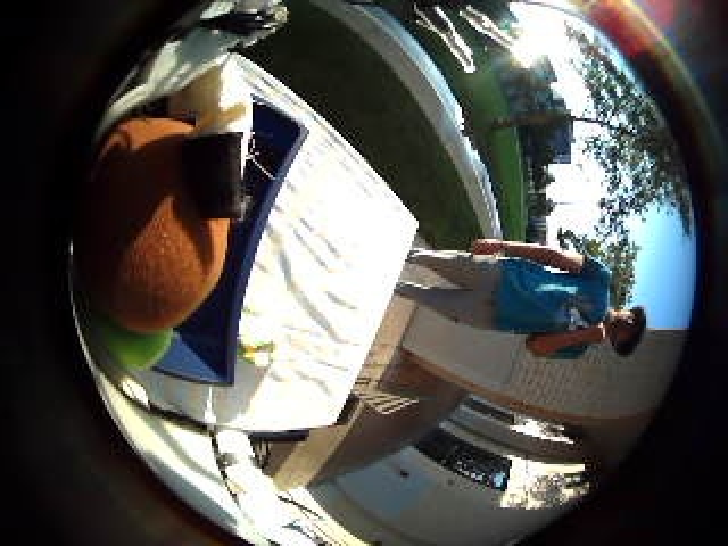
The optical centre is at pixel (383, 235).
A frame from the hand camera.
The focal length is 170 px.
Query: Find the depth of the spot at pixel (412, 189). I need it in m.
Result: 1.641 metres
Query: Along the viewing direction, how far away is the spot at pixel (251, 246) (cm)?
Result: 17.4 centimetres
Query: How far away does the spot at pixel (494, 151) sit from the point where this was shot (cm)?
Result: 378.6 centimetres
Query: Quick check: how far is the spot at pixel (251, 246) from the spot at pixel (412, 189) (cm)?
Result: 165.4 centimetres
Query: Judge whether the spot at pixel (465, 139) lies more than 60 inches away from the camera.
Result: Yes
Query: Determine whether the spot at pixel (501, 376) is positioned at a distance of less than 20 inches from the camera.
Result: No
